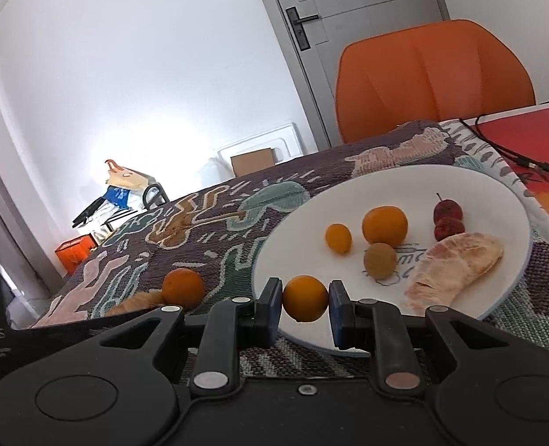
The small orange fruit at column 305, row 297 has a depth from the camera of 122 mm.
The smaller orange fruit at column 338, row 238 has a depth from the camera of 273 mm.
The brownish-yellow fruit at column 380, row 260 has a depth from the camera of 226 mm.
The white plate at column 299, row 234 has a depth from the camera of 288 mm.
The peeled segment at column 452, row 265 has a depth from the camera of 189 mm.
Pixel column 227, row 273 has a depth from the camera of 328 mm.
